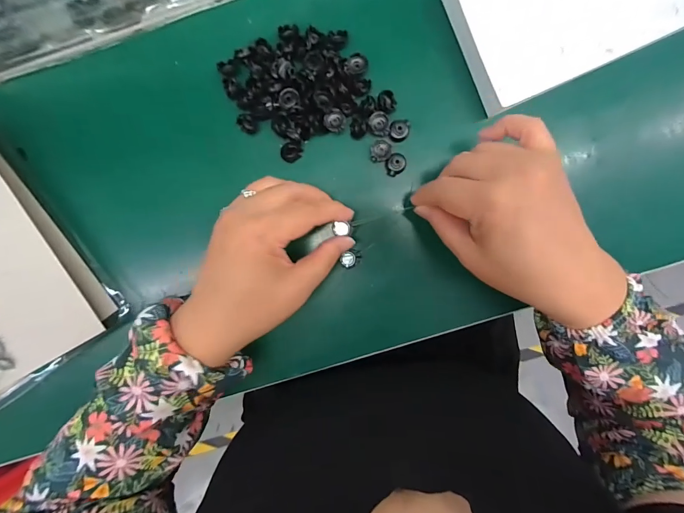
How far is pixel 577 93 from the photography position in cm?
25.8

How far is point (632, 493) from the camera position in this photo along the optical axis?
0.207m

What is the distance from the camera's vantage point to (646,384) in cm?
22.3

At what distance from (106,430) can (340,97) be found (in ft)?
0.927

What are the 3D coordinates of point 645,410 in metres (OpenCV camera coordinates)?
(0.213, 0.108, 0.235)

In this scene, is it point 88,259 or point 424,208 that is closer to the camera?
point 424,208

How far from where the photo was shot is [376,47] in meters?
0.272

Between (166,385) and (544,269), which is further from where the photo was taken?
(166,385)

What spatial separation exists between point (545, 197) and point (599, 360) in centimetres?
11.3

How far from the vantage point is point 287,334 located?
0.968 feet

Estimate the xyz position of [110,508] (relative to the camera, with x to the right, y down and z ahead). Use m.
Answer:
(-0.150, 0.163, 0.223)

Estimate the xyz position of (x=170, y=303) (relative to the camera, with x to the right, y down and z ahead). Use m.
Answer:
(-0.119, 0.033, 0.240)

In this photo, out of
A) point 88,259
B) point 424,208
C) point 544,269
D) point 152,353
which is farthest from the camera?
point 88,259

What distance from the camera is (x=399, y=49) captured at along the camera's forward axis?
270mm

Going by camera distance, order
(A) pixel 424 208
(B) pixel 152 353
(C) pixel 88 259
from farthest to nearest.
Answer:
(C) pixel 88 259
(A) pixel 424 208
(B) pixel 152 353

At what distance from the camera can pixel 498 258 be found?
197 millimetres

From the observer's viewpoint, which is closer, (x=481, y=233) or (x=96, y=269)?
(x=481, y=233)

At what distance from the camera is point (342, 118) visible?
0.880 feet

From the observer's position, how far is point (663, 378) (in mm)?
222

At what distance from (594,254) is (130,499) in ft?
1.095

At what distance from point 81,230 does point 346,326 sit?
238mm

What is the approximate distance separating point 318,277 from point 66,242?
210 mm

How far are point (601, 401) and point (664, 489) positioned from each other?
6.2 centimetres
